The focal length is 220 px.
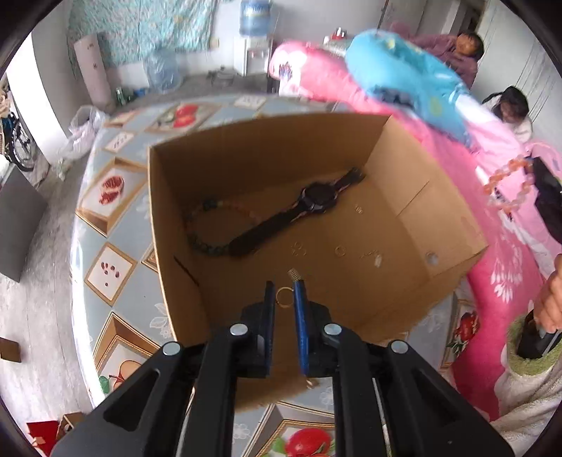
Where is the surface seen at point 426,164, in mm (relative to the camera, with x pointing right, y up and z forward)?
(188, 94, 223)

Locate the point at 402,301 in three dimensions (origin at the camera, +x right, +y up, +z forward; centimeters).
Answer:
(14.9, -7.9, 22.8)

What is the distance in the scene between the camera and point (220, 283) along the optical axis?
0.23 meters

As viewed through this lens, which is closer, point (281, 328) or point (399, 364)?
point (399, 364)

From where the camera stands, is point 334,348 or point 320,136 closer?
point 334,348

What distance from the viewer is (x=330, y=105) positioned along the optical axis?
0.44 meters

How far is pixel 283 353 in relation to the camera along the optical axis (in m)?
0.20

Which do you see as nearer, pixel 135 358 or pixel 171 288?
pixel 171 288

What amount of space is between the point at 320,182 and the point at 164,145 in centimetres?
20.6

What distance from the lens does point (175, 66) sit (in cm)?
123.0

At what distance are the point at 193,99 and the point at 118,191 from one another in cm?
28.9

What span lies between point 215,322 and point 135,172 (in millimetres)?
280

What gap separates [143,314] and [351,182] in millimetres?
335

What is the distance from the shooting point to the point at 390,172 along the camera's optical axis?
0.29m

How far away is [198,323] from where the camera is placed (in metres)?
0.17

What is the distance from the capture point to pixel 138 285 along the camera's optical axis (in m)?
0.22

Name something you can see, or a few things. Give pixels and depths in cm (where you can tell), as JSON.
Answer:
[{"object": "dark bead necklace", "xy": [207, 232]}, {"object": "pink quilt", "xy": [492, 253]}, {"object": "blue pillow", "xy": [404, 81], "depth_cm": 33.6}, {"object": "thin gold ring", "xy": [283, 298]}, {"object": "dark wristwatch", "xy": [302, 207], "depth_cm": 27.5}, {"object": "round table", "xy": [105, 246], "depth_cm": 23.0}]

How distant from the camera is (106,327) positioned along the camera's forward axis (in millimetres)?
184
